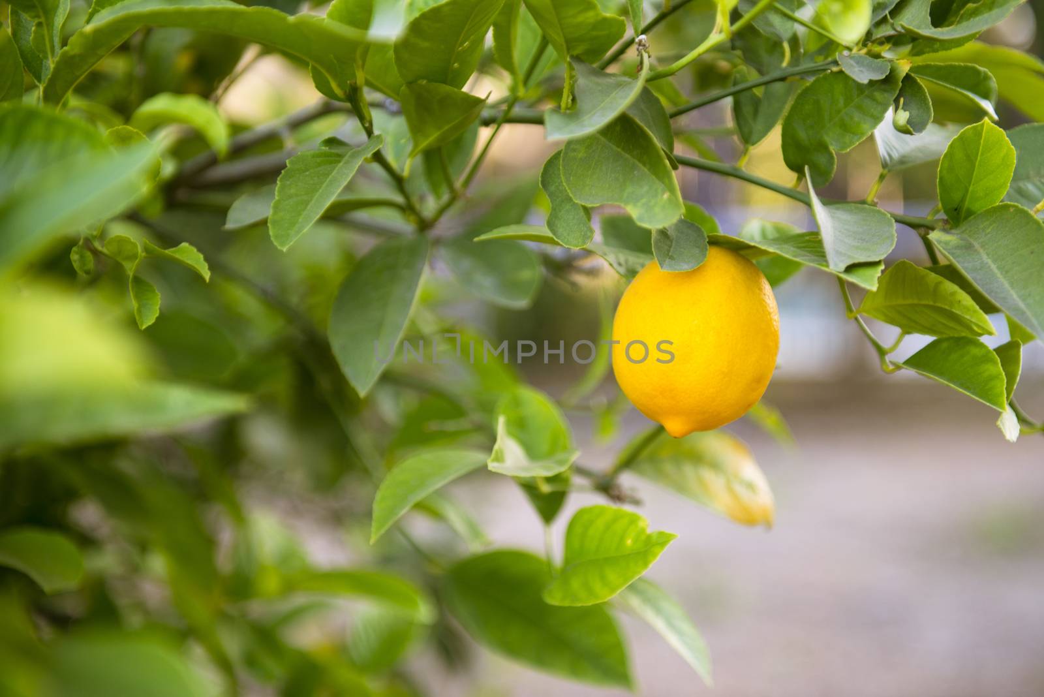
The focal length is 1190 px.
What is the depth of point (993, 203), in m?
0.402
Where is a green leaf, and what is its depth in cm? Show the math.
Pixel: (534, 621)
Endpoints: (450, 569), (629, 677)
Size in the image = sqrt((629 - 450)**2 + (677 - 569)**2) = 209 px
Actual size ~ 9.6 cm
Distance = focal length * actual size / size in the image = 1190 * 9.6 / 209 = 54.7 cm
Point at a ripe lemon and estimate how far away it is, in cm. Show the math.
Pixel: (697, 342)
Endpoints: (650, 418), (746, 259)
Size in the image = sqrt((746 - 650)**2 + (418 - 259)**2) = 186 px
Actual size ~ 6.5 cm
Distance = focal length * actual size / size in the image = 1190 * 6.5 / 186 = 41.6 cm
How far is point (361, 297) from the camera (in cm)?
50.7
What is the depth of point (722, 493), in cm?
55.0
